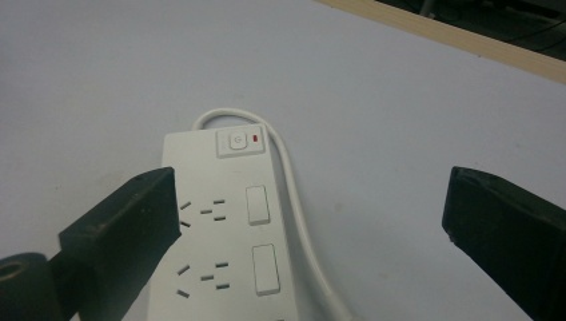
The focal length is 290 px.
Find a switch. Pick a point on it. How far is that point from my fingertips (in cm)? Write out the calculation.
Where the fingertips would meet: at (305, 182), depth ≈ 11.2 cm
Switch: at (267, 286), depth ≈ 17.0 cm
Forward = object depth - fingertip depth = 17.0 - 11.2 = 5.8 cm
Right of the fingertips ≈ -1.7 cm
Down from the fingertips ≈ 6.6 cm
Distance = √(forward² + right² + down²) = √(5.8² + (-1.7)² + 6.6²) = 8.9 cm
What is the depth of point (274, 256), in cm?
18.1
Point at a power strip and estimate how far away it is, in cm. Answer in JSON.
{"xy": [223, 277], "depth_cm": 17.4}
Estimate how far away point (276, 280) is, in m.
0.172
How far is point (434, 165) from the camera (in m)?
0.256
